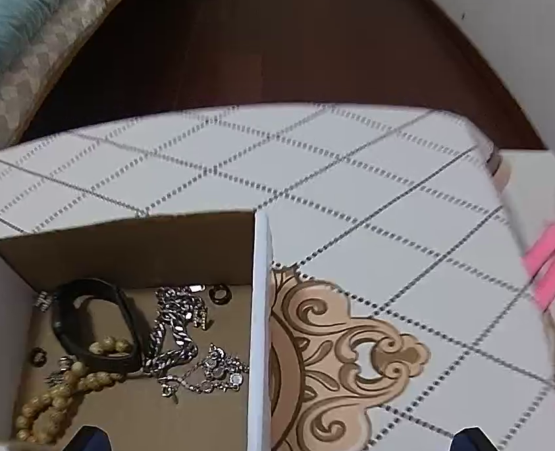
[request] Determine whether the surface at (x=84, y=160) is positioned at a distance of less than 60 centimeters from the camera. True or false?
[reply] True.
[request] Determine whether the surface at (x=441, y=310) is positioned at a distance of less than 53 centimeters from the camera. True or false?
[reply] True.
[request] Determine whether the surface at (x=222, y=411) is positioned at a distance of less than 8 centimeters from the camera. True or false?
[reply] False.
[request] Determine whether the surface at (x=269, y=197) is positioned at a distance of less than 50 centimeters from the camera. True or false?
[reply] True.
[request] Determine whether the surface at (x=10, y=362) is positioned at a distance of less than 30 centimeters from the camera. True or false?
[reply] True.
[request] Determine whether the surface at (x=27, y=229) is positioned at a distance of less than 20 centimeters from the camera. True or false?
[reply] False.
[request] How far away from the viewer does the surface at (x=44, y=438) sit in cm?
[reply] 18.8 centimeters.
[request] How far off is the surface at (x=27, y=229) from the surface at (x=10, y=362) in cm?
[reply] 12.9 centimeters.
